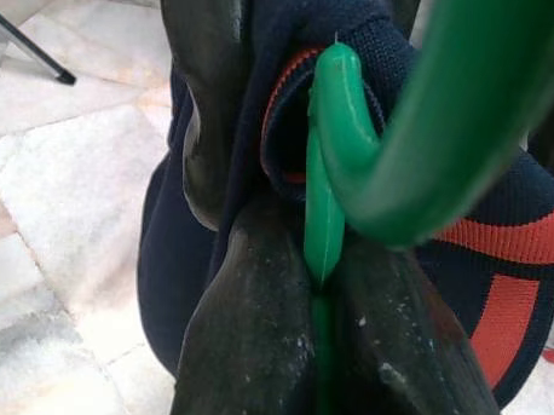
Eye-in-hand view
The distance from the camera to pixel [426, 149] is 7.6 cm.
Of pixel [125, 149] and pixel [518, 238], the more remote from the camera is pixel [125, 149].
Looking through the camera, pixel [82, 163] is about 92.5 cm away.
